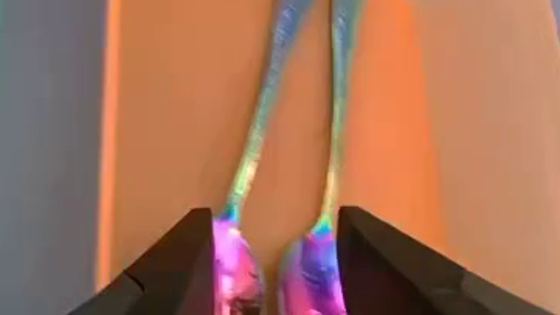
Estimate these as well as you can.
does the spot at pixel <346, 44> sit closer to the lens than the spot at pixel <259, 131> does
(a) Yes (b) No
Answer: b
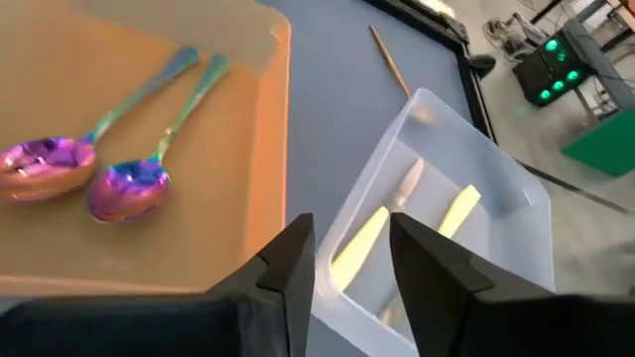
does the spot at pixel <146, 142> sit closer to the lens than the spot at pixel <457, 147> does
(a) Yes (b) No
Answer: a
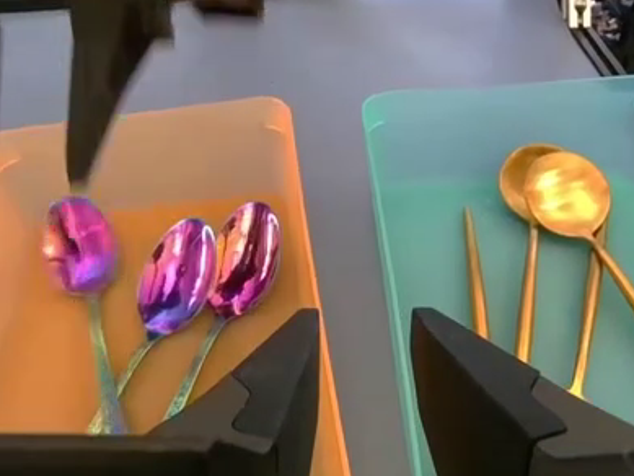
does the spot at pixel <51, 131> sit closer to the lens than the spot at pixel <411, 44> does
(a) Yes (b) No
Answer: a
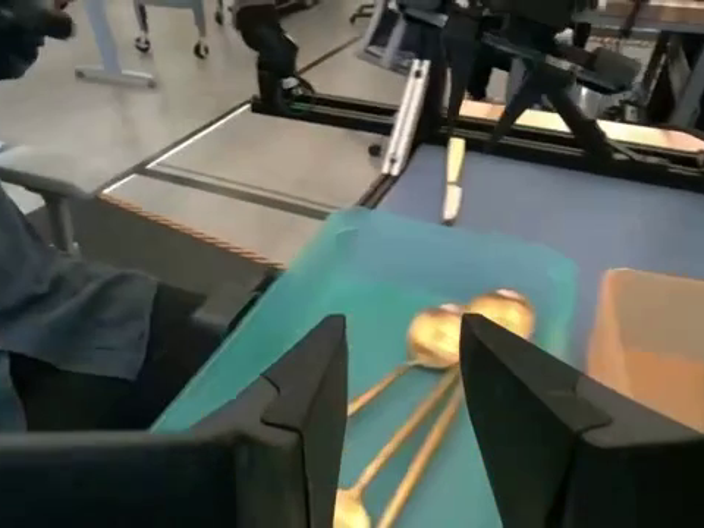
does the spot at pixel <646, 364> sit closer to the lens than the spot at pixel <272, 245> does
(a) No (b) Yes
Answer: b
